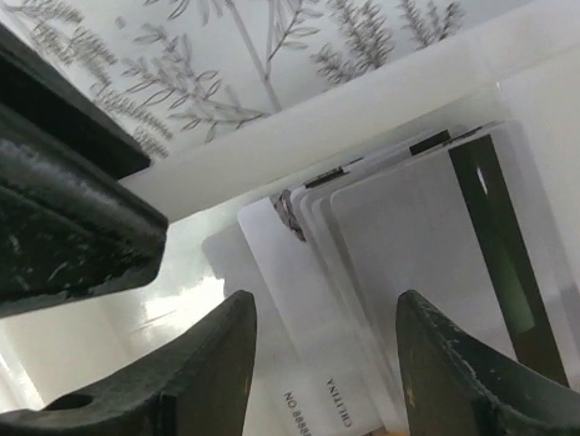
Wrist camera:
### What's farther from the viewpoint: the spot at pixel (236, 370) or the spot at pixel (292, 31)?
the spot at pixel (292, 31)

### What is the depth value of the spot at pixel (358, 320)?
7 in

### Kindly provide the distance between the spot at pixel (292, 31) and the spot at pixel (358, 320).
4 in

